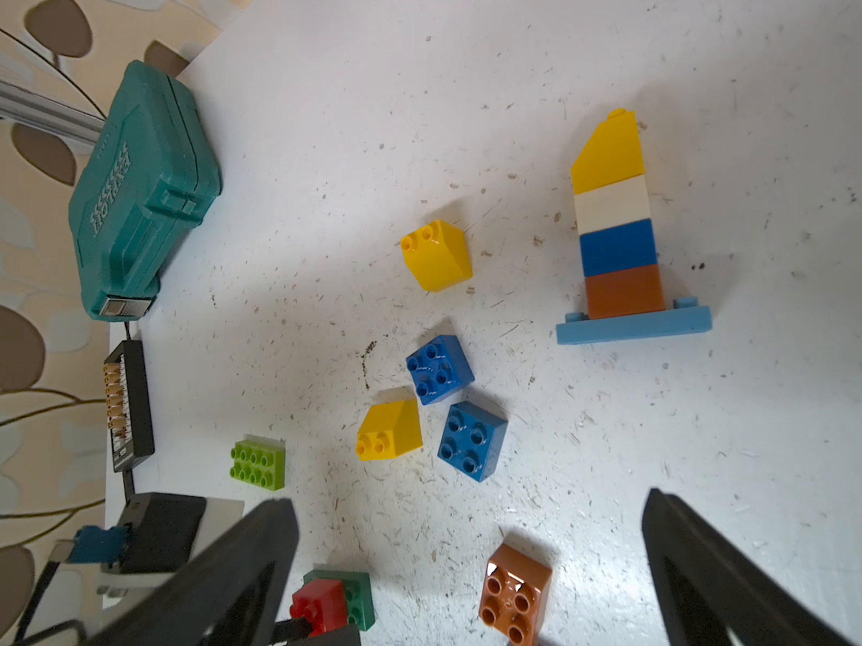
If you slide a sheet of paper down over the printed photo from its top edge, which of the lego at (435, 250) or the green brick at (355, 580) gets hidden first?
the lego

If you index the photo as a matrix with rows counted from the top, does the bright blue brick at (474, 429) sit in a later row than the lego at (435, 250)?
yes

